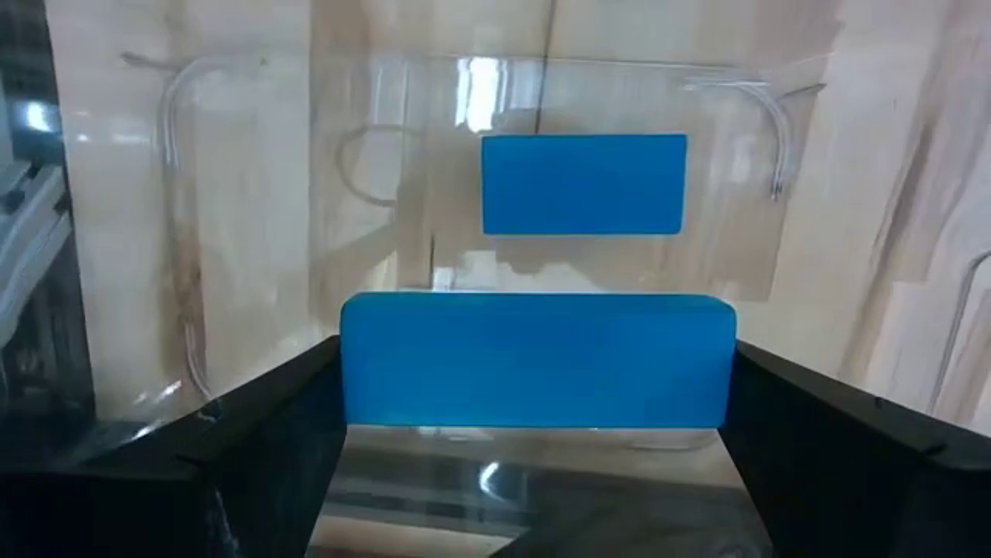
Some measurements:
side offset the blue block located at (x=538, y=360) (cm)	left 0.2
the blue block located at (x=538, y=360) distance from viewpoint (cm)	9.5
